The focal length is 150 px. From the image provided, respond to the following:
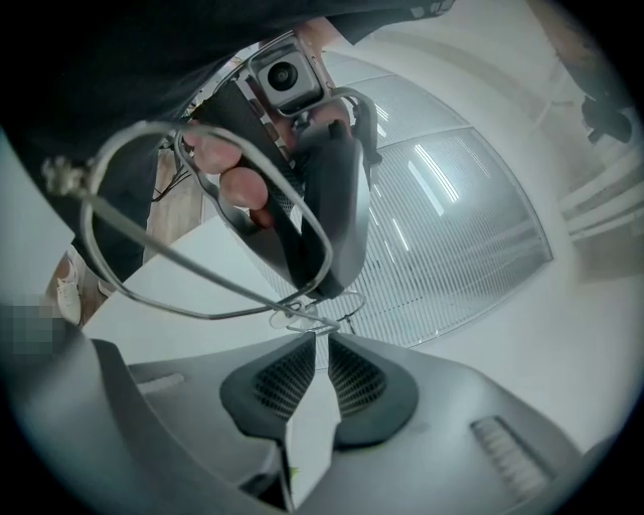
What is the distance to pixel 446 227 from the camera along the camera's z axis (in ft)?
1.987

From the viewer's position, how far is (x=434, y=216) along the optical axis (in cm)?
63.2

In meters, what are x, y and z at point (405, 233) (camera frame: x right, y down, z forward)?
(0.386, -0.105, 0.656)

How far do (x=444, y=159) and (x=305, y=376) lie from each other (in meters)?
1.133

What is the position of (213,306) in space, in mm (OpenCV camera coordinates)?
(-284, 131, 339)

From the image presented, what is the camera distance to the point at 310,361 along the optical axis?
0.076 meters

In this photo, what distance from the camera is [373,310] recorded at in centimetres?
62.5

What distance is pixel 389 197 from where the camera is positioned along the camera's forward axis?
27.88 inches

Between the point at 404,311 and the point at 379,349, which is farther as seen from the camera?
the point at 404,311

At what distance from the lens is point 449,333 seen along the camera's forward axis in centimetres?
49.5

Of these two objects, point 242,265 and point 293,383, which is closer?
point 293,383

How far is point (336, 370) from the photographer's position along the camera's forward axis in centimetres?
7.2

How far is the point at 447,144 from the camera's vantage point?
26.36 inches

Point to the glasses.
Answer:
[206, 226]

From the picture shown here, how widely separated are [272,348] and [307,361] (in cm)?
2.5

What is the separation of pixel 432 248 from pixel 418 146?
65.5 cm

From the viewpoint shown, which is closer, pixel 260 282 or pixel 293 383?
pixel 293 383

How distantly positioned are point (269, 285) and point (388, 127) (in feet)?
3.952
